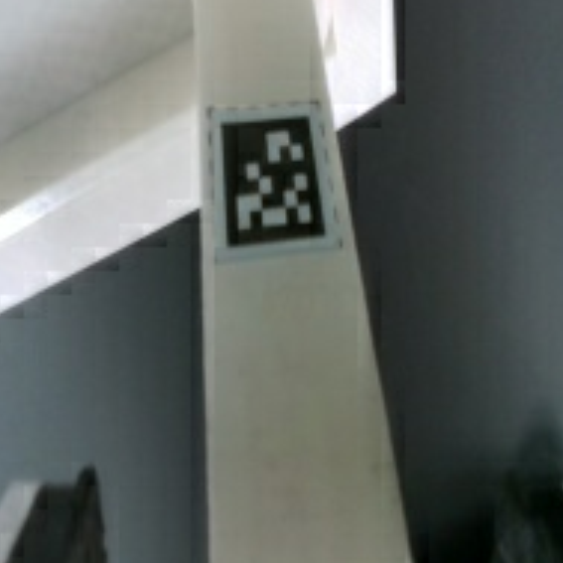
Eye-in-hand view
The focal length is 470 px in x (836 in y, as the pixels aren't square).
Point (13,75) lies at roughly 176 millimetres from the camera.
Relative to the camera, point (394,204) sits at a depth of 248 millimetres.
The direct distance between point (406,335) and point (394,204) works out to 73 millimetres.
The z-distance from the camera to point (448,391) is 343 millimetres.
